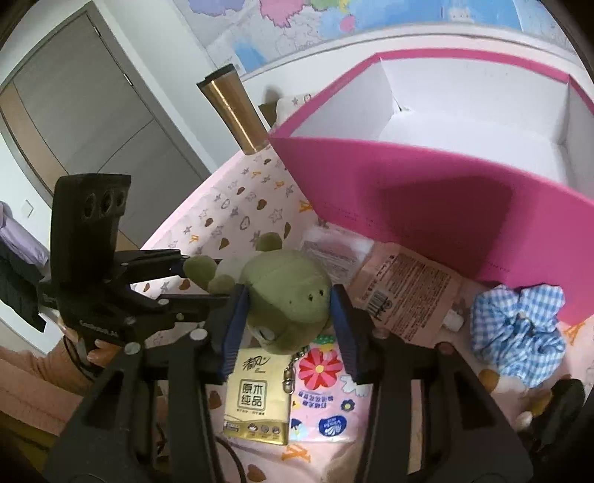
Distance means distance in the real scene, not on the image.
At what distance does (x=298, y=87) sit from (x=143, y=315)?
1.712 feet

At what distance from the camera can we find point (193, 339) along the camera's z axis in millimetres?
70

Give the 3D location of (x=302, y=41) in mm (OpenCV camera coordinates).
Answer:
(26, -372, 324)

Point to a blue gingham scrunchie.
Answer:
(520, 327)

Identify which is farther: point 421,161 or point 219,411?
point 219,411

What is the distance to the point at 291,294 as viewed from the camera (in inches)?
4.09

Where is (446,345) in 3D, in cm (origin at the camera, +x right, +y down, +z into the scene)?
(5.7, 4.1, 6.1)

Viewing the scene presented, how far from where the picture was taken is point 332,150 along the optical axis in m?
0.136

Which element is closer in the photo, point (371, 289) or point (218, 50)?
point (371, 289)

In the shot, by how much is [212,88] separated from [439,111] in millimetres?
391

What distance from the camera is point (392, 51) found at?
0.703 ft

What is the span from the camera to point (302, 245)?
230mm

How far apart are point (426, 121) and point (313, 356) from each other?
31.8 centimetres

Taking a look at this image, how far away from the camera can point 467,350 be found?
10.0 cm

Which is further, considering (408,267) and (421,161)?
(408,267)

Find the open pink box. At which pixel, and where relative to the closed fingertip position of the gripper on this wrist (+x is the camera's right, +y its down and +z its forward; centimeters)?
(426, 208), offset (7.9, -5.1, -1.4)

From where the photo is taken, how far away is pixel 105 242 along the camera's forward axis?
14.5 cm

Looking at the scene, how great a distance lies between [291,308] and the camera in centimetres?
10.2

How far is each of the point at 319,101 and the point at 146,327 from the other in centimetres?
24.1
